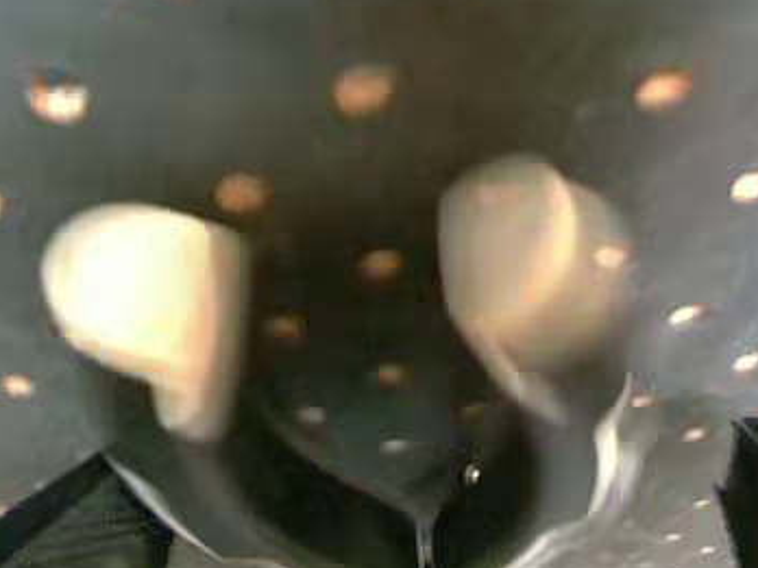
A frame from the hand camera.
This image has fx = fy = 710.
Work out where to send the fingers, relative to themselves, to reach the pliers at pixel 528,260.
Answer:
Right by 0.009 metres; up by 0.040 metres; back by 0.011 metres.
